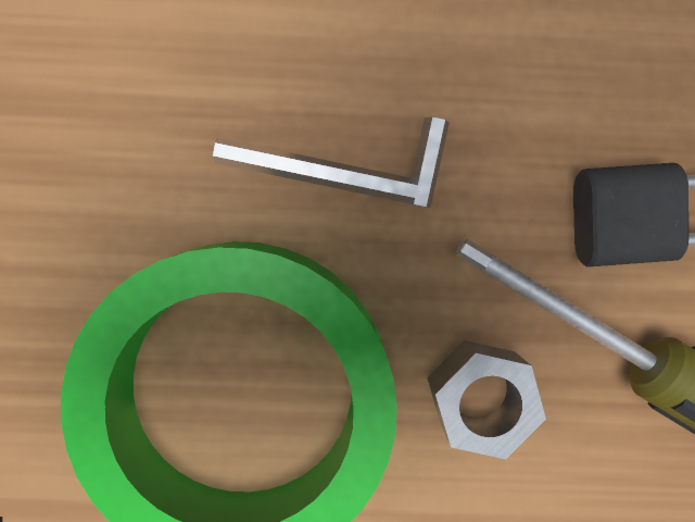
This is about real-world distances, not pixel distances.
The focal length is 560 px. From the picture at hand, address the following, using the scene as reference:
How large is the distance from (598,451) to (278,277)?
13.2cm

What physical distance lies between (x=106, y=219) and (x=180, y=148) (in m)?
0.035

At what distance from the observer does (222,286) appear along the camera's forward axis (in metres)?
0.168

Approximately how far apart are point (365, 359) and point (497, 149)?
0.083 m

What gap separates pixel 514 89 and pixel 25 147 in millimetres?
163

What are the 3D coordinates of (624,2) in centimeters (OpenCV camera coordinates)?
(9.1, -8.5, 18.4)

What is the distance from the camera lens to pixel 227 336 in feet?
0.636

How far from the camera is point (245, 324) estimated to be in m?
0.193

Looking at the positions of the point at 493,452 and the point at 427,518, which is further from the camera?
the point at 427,518

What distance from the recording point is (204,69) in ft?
0.604

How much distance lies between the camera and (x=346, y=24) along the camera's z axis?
183 mm

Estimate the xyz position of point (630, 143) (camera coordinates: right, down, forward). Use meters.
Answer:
(0.095, -0.040, 0.189)

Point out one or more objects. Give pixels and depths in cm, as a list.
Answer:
- nut (504, 420): 18.9 cm
- hex key (346, 173): 18.1 cm
- plug (632, 214): 17.6 cm
- screwdriver (653, 363): 18.2 cm

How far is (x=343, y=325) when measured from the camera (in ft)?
0.557

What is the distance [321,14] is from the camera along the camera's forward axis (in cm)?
18.3

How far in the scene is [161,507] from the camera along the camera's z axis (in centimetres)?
17.6
